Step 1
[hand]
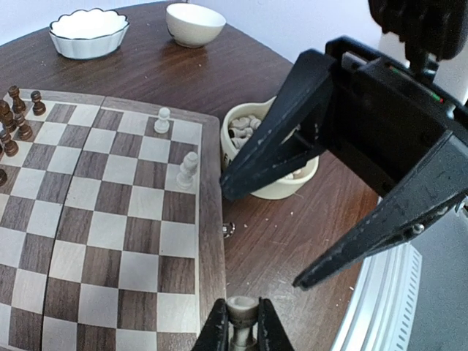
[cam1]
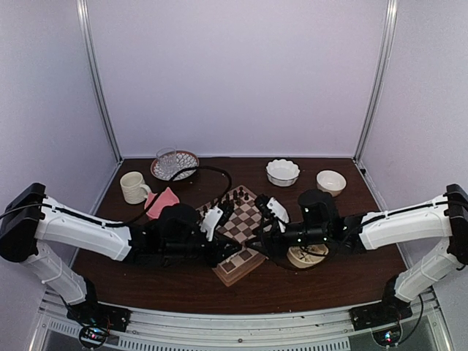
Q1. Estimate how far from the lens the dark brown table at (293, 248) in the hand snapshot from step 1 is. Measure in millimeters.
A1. Its depth is about 261 mm.

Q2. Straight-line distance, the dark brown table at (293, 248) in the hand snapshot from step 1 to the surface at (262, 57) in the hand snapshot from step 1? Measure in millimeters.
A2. That's roughly 431 mm.

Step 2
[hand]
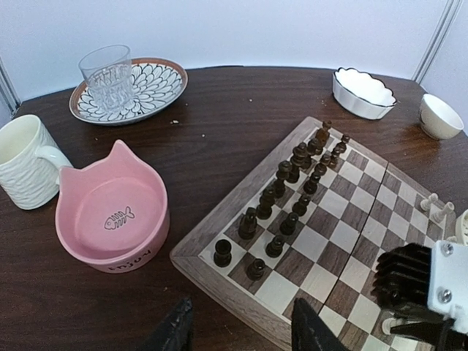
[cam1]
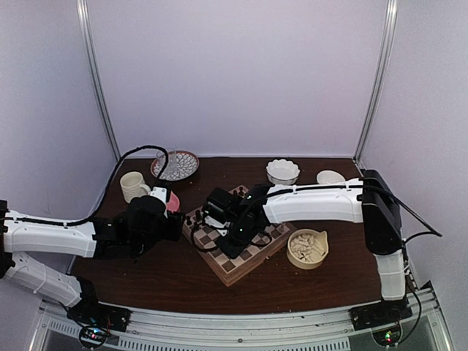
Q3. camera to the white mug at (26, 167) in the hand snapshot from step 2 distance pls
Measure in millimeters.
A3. The camera is 207 mm from the white mug at (26, 167) in the hand snapshot from step 2.

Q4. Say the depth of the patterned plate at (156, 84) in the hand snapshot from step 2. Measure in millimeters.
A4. I'd say 412 mm.

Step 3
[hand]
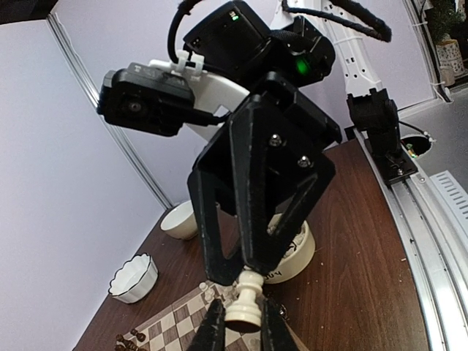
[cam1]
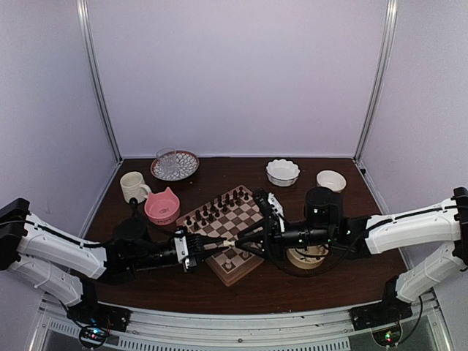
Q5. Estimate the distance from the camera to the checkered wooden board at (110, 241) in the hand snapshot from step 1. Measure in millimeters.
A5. It's about 174 mm away.

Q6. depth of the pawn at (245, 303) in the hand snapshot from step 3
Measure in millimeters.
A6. Maybe 89 mm.

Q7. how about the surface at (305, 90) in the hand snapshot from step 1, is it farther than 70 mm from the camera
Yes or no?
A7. Yes.

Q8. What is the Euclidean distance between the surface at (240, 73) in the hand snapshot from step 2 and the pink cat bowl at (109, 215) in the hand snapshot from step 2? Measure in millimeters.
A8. ~383 mm

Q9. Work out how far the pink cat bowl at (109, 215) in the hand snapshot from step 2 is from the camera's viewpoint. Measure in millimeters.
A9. Estimated at 248 mm.

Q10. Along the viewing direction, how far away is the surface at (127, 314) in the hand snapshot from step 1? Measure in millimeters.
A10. 150 mm or so.

